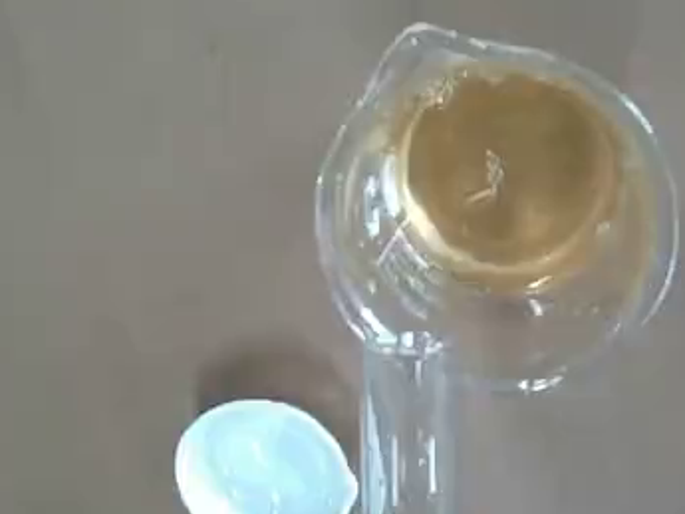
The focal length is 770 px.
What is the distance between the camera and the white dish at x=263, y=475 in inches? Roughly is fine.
Maybe 11 in.
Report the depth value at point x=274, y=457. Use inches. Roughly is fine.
Maybe 11 in.
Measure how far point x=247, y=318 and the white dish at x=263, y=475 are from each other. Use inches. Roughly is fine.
I get 2 in.
